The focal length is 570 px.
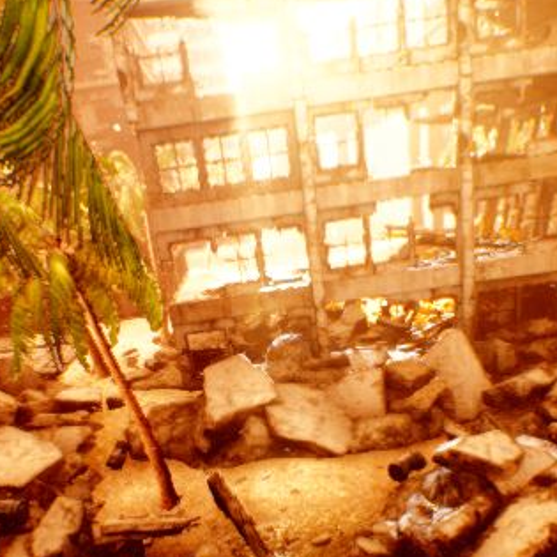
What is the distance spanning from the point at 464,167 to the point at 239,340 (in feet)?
36.7

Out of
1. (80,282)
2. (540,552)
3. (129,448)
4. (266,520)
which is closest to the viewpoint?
(540,552)

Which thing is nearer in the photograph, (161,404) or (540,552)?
(540,552)

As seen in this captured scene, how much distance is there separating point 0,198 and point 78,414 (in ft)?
29.2

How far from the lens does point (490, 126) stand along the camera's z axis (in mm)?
30653

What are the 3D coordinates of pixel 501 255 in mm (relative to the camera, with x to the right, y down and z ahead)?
(7708, -592, 20414)

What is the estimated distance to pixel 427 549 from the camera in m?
9.92

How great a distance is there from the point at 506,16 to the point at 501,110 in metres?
4.60

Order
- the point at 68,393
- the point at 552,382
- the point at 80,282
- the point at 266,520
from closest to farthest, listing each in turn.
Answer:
the point at 266,520
the point at 80,282
the point at 552,382
the point at 68,393

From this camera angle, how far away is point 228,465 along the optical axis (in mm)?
15461

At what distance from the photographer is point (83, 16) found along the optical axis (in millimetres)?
45145

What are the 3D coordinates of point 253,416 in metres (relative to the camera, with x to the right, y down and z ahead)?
(-0.74, 4.16, 16.29)

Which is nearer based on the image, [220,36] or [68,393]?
[68,393]

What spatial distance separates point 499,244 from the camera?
22387 millimetres

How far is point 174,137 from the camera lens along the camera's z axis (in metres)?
18.2

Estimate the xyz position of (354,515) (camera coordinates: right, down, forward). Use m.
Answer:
(1.76, 5.51, 12.37)

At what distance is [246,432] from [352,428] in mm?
3112

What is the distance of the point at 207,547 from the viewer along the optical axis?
1138 centimetres

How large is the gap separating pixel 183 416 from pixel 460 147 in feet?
40.0

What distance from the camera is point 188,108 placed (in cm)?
1803

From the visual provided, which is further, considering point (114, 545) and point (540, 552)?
point (114, 545)

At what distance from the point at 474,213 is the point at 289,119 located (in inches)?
262

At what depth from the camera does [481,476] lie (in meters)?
11.4
